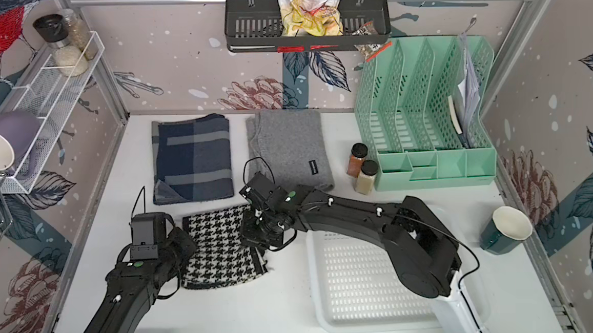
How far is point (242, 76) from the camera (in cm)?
119.2
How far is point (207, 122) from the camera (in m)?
1.192
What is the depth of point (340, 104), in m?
1.267
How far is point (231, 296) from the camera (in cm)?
86.4
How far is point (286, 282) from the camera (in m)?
0.878
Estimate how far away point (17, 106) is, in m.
0.750
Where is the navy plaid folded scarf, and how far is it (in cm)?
(191, 157), 109.4 cm
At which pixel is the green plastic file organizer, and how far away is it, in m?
(418, 103), 1.113 m
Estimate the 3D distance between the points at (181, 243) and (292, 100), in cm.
63.5
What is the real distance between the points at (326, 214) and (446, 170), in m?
0.548
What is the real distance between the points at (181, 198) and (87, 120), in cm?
39.4
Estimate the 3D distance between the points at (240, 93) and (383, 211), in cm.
77.5
